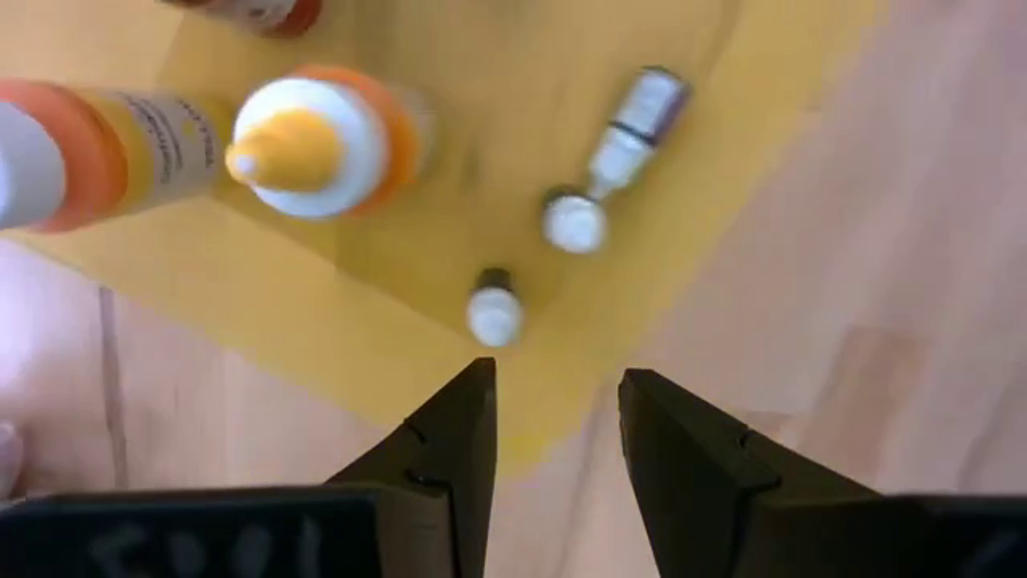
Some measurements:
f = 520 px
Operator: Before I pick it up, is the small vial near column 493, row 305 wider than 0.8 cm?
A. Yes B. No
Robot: A
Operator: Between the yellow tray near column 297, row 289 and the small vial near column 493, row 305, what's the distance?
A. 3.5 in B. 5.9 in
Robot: A
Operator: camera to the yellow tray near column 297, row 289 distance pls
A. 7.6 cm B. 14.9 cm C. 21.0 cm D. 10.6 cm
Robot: C
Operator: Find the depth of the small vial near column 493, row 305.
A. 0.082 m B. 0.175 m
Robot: B
